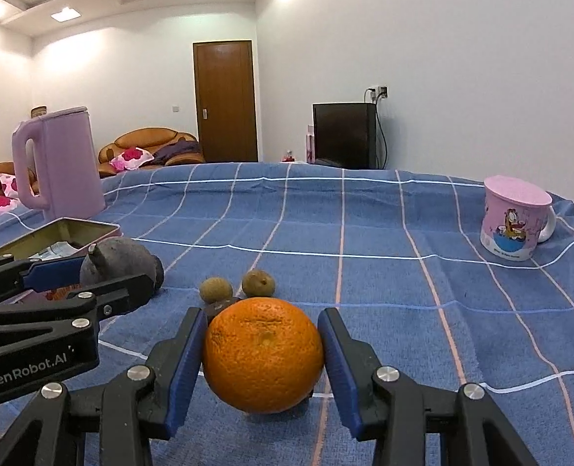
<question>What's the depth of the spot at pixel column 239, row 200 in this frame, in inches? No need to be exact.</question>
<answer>Maybe 19 inches.</answer>
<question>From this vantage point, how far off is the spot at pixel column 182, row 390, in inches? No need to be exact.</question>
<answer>It's 3 inches away.</answer>
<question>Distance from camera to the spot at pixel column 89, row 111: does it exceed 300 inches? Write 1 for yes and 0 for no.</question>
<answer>0</answer>
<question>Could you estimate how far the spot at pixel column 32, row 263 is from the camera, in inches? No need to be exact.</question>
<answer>Approximately 5 inches.</answer>
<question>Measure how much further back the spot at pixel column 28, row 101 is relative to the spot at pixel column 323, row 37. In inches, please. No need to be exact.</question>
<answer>The spot at pixel column 28, row 101 sits 33 inches further back.</answer>
